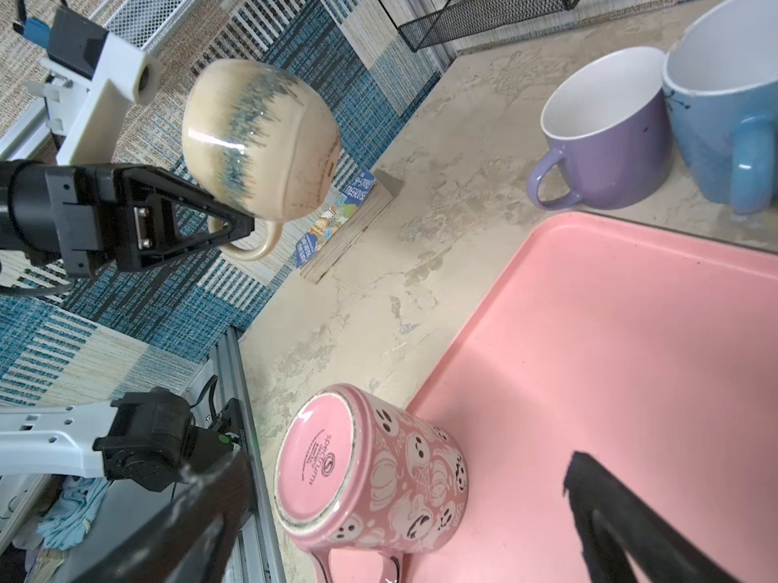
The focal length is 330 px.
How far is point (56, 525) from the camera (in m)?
0.62
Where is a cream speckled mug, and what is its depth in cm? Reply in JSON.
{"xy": [262, 142], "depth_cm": 20.2}
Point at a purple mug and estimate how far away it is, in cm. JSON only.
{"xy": [615, 136], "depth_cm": 23.3}
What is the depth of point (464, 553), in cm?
23.2
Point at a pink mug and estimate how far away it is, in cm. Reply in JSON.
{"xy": [369, 476], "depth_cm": 17.9}
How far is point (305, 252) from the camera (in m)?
0.58
